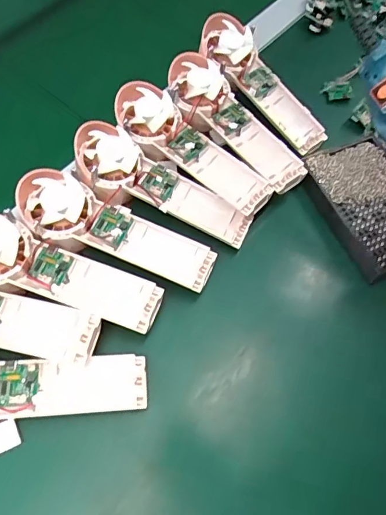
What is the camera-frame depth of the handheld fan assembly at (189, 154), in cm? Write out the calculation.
Opposite edges: (120, 89), (257, 211)
Physical size across the view ≈ 17.9 cm
Size in pixels = √((257 − 120)² + (211 − 89)²) = 183 px
Focal length ≈ 450 px
Depth = focal length × physical size / size in pixels = 450 × 17.9 / 183 = 44.0 cm
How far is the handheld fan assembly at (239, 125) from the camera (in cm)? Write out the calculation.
Opposite edges: (174, 59), (288, 190)
Physical size across the view ≈ 17.4 cm
Size in pixels = √((288 − 174)² + (190 − 59)²) = 174 px
Depth = focal length × physical size / size in pixels = 450 × 17.4 / 174 = 45.0 cm
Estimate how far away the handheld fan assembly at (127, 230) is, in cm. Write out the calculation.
Opposite edges: (17, 186), (207, 281)
Physical size across the view ≈ 18.7 cm
Size in pixels = √((207 − 17)² + (281 − 186)²) = 212 px
Depth = focal length × physical size / size in pixels = 450 × 18.7 / 212 = 39.7 cm
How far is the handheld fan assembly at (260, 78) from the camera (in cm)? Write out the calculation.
Opposite edges: (206, 20), (324, 141)
Physical size across the view ≈ 18.3 cm
Size in pixels = √((324 − 206)² + (141 − 20)²) = 169 px
Depth = focal length × physical size / size in pixels = 450 × 18.3 / 169 = 48.7 cm
